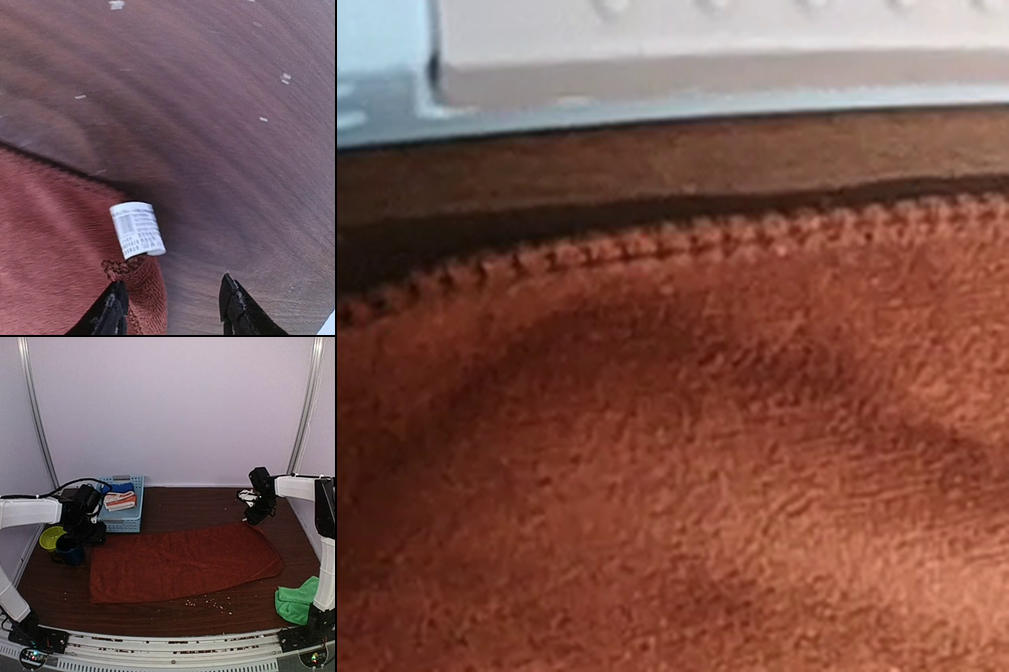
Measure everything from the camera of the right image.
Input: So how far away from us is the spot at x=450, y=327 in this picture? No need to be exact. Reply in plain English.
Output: The estimated depth of the spot at x=450, y=327 from the camera is 14 centimeters.
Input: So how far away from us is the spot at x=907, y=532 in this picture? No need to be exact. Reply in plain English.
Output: The estimated depth of the spot at x=907, y=532 from the camera is 16 centimeters.
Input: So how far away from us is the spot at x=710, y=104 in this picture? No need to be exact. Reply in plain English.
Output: The estimated depth of the spot at x=710, y=104 from the camera is 14 centimeters.
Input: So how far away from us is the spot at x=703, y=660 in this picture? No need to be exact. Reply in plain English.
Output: The estimated depth of the spot at x=703, y=660 from the camera is 15 centimeters.
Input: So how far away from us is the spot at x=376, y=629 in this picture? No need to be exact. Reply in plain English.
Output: The estimated depth of the spot at x=376, y=629 from the camera is 14 centimeters.
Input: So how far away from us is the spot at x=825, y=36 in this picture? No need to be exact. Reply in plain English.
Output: The estimated depth of the spot at x=825, y=36 from the camera is 7 centimeters.
